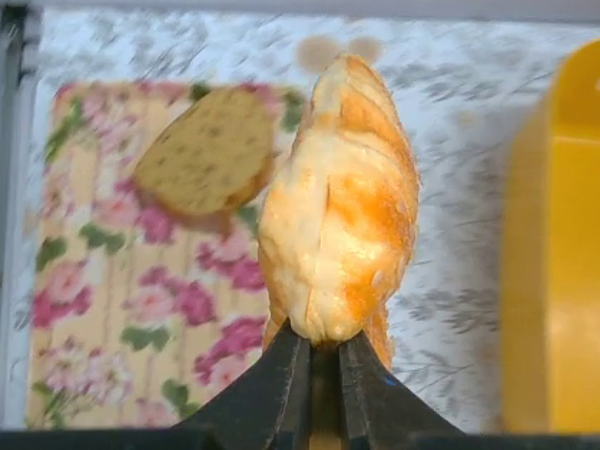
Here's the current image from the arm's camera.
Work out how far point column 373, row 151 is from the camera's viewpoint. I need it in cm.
14
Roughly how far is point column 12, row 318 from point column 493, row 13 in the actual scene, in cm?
49
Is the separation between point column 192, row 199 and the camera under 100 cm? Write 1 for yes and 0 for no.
1
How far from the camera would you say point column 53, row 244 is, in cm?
45
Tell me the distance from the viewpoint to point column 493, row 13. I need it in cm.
52
